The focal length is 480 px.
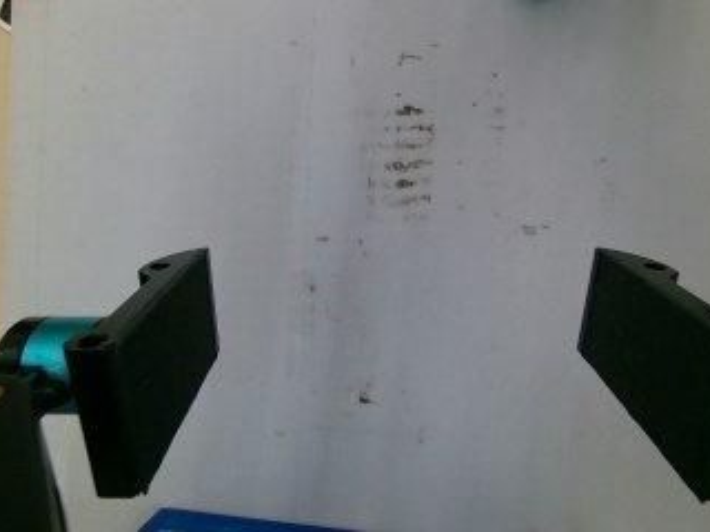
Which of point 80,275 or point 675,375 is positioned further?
point 80,275

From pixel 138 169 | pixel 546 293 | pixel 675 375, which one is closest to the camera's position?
pixel 675 375

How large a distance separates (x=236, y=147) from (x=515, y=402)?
0.777 feet

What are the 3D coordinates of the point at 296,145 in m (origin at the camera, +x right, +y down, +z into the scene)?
(-0.037, -0.076, 0.304)

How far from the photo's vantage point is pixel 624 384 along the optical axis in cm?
9.4

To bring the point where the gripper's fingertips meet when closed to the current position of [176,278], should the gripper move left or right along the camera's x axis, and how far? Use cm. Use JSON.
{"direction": "left", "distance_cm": 4.3}

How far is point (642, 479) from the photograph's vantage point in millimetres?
289

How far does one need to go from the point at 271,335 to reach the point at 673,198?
258 mm

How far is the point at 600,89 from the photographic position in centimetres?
28.6

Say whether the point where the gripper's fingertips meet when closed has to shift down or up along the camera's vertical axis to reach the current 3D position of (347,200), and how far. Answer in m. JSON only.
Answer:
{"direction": "up", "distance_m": 0.048}

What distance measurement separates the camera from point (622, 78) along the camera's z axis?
28.5 centimetres

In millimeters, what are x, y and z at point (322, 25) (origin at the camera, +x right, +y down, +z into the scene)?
(-20, -151, 301)

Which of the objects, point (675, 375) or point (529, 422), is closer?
point (675, 375)

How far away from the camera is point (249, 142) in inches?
12.07

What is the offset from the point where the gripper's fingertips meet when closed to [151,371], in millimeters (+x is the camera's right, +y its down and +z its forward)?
(-43, 9, -36)

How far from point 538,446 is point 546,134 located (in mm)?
191

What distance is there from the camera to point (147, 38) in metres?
0.312

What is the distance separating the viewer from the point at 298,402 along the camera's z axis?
1.005 feet

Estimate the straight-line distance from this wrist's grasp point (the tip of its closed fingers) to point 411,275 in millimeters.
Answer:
187

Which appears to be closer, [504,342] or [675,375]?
[675,375]

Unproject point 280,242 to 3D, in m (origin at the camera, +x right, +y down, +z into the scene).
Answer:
(-0.047, -0.015, 0.306)

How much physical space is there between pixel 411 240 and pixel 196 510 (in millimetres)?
224

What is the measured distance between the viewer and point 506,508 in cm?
29.6

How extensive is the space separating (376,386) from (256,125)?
0.182 meters

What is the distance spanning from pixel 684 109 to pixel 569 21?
0.086 m

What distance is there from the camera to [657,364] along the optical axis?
0.084 m

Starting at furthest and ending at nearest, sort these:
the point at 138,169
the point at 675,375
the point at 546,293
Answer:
1. the point at 138,169
2. the point at 546,293
3. the point at 675,375
